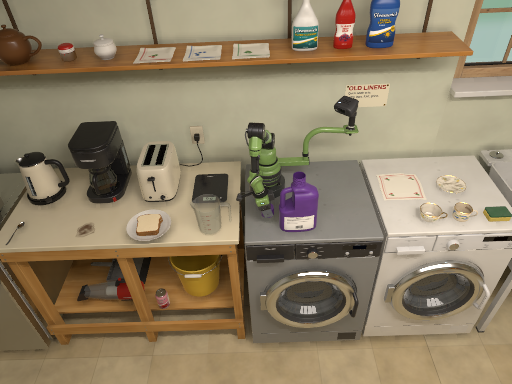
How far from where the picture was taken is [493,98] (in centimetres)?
201.6

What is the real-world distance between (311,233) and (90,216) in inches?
40.67

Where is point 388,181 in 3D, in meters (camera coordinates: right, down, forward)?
(0.659, -0.052, 2.040)

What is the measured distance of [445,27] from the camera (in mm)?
1792

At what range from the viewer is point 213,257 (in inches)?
93.58

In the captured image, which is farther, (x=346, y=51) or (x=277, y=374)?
(x=277, y=374)

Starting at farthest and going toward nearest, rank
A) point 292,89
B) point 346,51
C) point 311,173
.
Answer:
1. point 311,173
2. point 292,89
3. point 346,51

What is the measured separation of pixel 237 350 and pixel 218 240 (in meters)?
0.850

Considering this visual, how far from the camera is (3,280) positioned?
75.80 inches

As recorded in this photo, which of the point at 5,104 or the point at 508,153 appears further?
the point at 508,153

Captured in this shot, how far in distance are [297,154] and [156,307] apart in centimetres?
114.4

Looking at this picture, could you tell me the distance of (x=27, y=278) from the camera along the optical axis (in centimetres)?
197.9

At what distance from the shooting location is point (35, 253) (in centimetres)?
182.6

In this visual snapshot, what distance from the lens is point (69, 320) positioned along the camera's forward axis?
248.3 centimetres

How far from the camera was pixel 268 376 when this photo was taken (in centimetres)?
217.4

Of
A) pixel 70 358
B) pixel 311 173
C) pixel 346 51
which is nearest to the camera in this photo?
pixel 346 51

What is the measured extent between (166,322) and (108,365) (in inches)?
16.42

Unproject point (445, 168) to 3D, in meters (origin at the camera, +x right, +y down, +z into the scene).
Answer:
(0.972, -0.120, 2.103)

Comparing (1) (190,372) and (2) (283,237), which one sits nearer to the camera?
(2) (283,237)

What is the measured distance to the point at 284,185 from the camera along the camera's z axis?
199.5 cm

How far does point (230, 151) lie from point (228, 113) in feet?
0.753

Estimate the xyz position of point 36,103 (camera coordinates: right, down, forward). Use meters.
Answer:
(-1.072, -0.432, 2.003)

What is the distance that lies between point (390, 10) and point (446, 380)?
1821 mm
